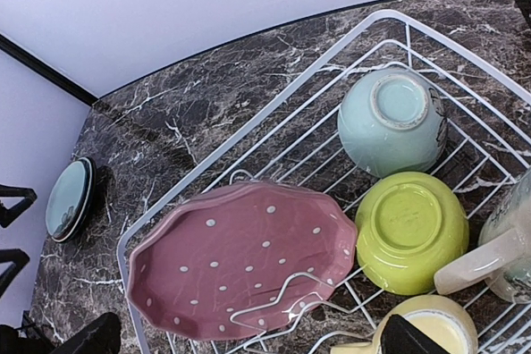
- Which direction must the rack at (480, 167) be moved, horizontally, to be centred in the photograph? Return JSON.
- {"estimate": "left"}
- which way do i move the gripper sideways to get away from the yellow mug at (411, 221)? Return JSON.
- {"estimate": "left"}
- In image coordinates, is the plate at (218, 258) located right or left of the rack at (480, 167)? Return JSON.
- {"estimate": "left"}
